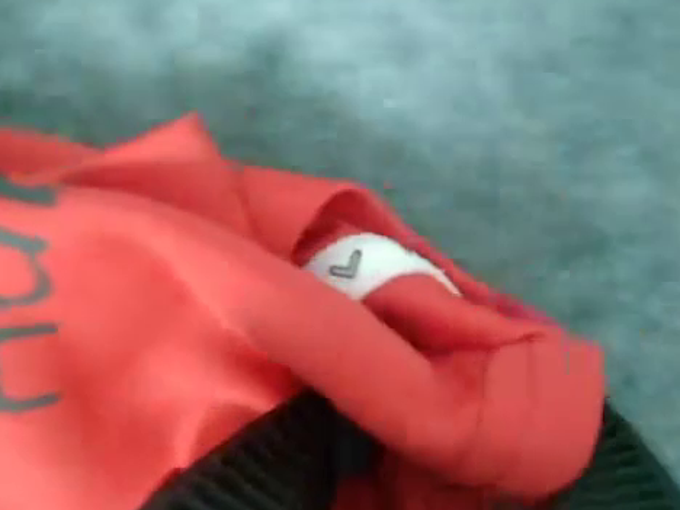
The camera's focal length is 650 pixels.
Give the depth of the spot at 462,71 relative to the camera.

10.1cm.

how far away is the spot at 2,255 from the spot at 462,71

6.9cm.

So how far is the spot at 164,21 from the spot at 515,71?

5.3cm.

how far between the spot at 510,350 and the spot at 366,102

4.5cm.

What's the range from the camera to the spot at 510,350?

8.9cm.

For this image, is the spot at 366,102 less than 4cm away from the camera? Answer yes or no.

No.

